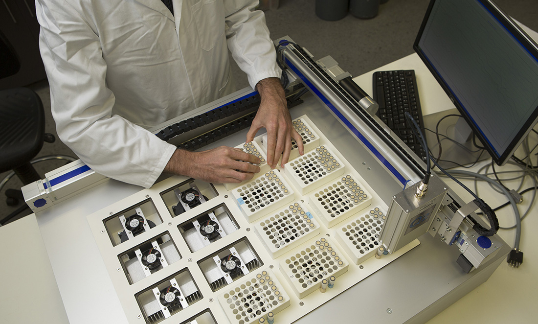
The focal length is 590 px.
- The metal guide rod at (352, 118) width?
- 5cm
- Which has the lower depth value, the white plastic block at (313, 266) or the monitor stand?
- The white plastic block
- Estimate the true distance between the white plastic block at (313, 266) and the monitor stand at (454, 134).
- 59cm
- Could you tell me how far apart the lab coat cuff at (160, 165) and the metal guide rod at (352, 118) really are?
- 44cm
